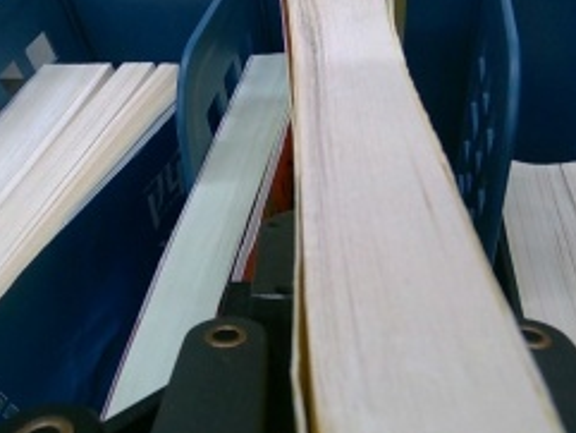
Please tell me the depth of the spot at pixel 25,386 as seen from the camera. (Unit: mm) approx. 143 mm
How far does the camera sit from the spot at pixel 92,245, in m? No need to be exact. approx. 0.16 m
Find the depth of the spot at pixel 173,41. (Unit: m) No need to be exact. approx. 0.22 m
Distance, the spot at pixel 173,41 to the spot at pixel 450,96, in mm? approx. 116 mm
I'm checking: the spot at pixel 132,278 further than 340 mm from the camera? nope
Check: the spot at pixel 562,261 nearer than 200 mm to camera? yep
